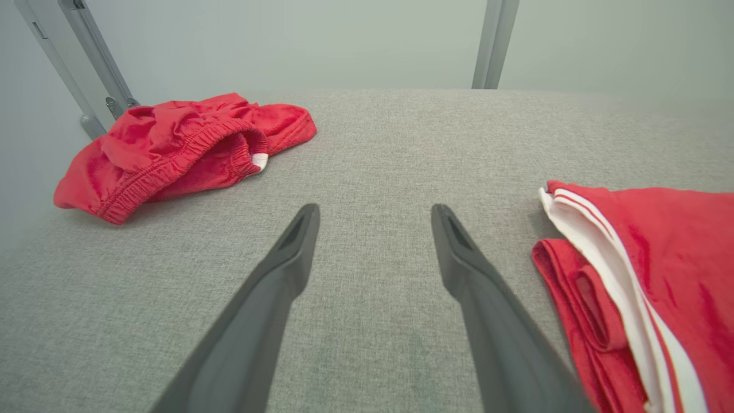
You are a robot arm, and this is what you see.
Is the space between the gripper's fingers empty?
Yes, the gripper isn't holding anything.
Measure how far pixel column 98, row 343 and the point at column 659, row 286 are from each other.
301 millimeters
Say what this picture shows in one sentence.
Two gripper fingers reach over a grey fabric-like surface with a crumpled red garment on the left and a red garment with white trim on the right.
What's the camera depth reading for pixel column 468, row 272?
80 millimeters
How far off is pixel column 98, row 343 from whoever took this picture?
148 millimeters
what is distance of the point at column 659, row 286 to the camera
136 millimeters
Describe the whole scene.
A grey, textured surface fills most of the view, with a pale wall or panel and metal posts behind it. A bunched-up red garment with a gathered edge lies at the back left, and a red garment with a white striped edge lies at the right, partly out of view. Two dark gripper fingers point in from the bottom, with nothing between them.
